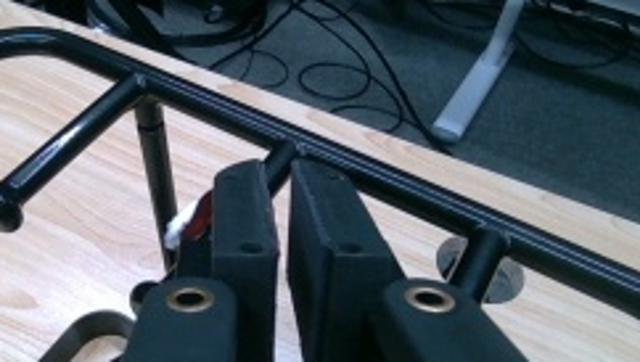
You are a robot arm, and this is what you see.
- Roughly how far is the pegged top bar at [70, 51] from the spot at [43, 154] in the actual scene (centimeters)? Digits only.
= 4.1
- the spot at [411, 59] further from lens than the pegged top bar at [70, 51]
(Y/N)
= Y
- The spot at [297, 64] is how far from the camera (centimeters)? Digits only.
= 155.7
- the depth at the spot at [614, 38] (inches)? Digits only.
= 69.6
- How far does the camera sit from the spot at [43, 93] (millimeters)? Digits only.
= 417
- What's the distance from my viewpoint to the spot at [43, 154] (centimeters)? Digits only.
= 11.9
